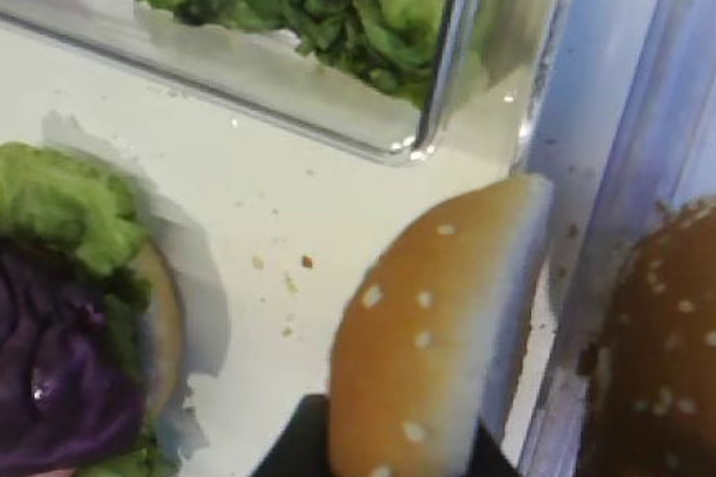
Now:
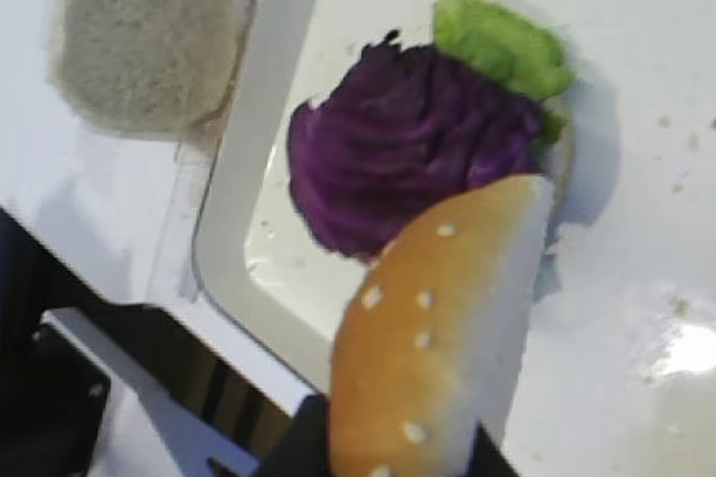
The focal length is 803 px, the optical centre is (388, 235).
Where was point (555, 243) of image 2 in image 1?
[190, 395]
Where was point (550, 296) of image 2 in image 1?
[200, 451]
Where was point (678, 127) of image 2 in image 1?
[272, 268]
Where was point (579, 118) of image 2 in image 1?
[177, 261]
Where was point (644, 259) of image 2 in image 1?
[276, 405]
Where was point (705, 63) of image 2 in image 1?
[279, 199]
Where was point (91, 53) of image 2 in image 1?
out of view
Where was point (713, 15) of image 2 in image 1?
[274, 148]
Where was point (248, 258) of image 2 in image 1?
out of view
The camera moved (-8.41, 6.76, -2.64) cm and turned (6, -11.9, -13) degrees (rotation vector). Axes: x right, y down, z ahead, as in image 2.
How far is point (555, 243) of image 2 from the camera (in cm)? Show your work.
Same point in image 1: (190, 395)
Lens distortion: small
Corrected for the turn = (190, 395) rotated by (-6, 11.9, 13) degrees = (317, 447)
Disparity in x = 317 - 555 = -238 px
Pixels from centre = 317 - 388 = -71 px
Depth = (focal length * move right - pixels from centre * move ahead) / disparity = (803 * (-8.41) - (-71) * (-2.64)) / (-238) = (-6753.23 - 187.44) / (-238) = -6940.67 / (-238) = 29.2 cm
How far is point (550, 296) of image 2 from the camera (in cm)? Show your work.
Same point in image 1: (200, 451)
Lens distortion: small
Corrected for the turn = (200, 451) rotated by (-6, 11.9, 13) degrees = (313, 505)
Disparity in x = 313 - 550 = -237 px
Pixels from centre = 313 - 388 = -75 px
Depth = (focal length * move right - pixels from centre * move ahead) / disparity = (803 * (-8.41) - (-75) * (-2.64)) / (-237) = (-6753.23 - 198) / (-237) = -6951.23 / (-237) = 29.3 cm
